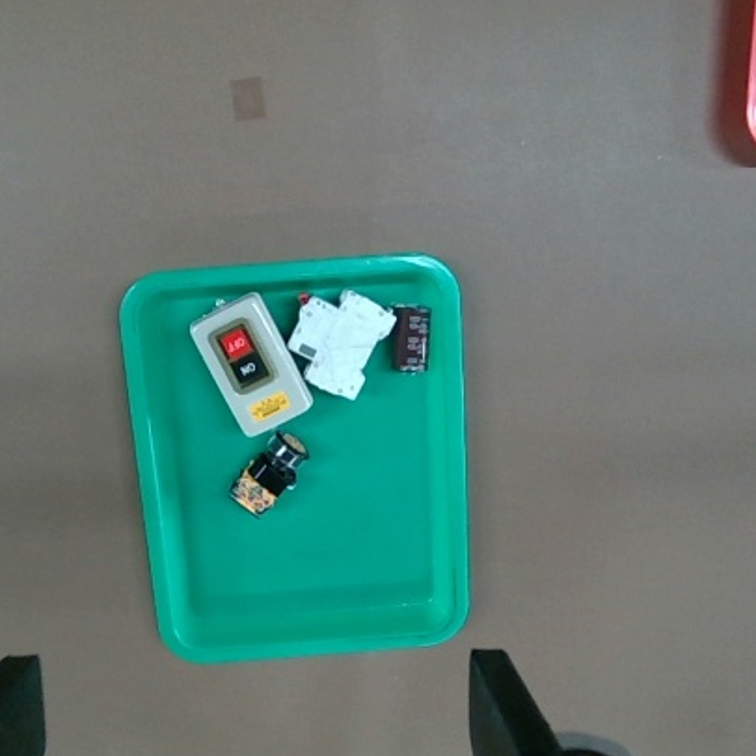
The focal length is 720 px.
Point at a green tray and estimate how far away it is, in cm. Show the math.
Location: (319, 574)
Opposite edges: (286, 263), (317, 653)
Span in the image = √((317 − 286)² + (653 − 263)²) = 391 px
Real span ≈ 33.4 cm
Distance from the camera = focal length × real span / span in the image = 720 × 33.4 / 391 = 61.5 cm
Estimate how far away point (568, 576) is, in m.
0.64
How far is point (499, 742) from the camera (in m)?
0.12
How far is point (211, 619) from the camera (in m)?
0.64
